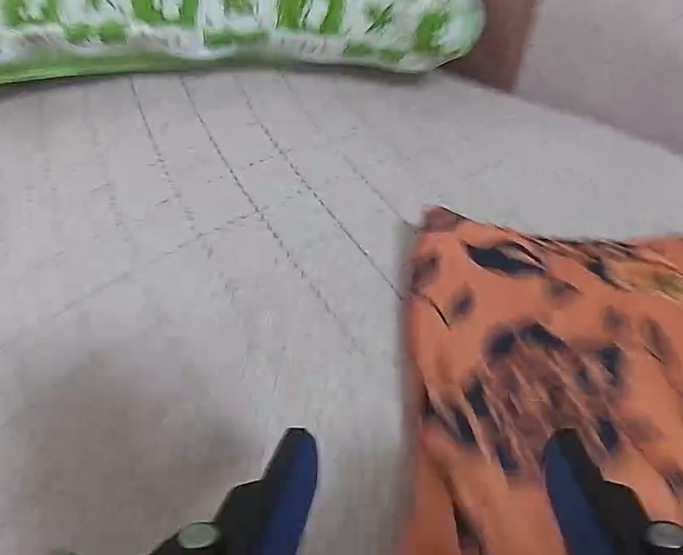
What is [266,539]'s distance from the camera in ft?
0.270

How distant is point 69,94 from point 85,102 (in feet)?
0.078

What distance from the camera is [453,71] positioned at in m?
0.483

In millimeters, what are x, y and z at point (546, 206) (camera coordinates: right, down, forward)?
(129, -47, 302)

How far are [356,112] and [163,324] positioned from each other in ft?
0.682

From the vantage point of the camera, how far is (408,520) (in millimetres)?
161

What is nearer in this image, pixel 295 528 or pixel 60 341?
pixel 295 528

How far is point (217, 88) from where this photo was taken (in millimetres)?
340

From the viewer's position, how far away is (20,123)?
300 mm

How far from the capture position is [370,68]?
0.388 m

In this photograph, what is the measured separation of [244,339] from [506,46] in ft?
1.364

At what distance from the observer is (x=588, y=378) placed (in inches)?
7.74

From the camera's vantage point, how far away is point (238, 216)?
0.256 metres

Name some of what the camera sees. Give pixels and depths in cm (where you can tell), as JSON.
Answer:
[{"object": "folded orange garment", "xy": [676, 427]}, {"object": "pale pink quilted sofa seat", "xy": [104, 280], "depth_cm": 21.5}]

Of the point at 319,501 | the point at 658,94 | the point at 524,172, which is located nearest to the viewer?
the point at 319,501

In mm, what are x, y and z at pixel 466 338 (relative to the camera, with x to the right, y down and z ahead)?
(52, 26, 205)

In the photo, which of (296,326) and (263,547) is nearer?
(263,547)

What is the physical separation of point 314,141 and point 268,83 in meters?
0.081
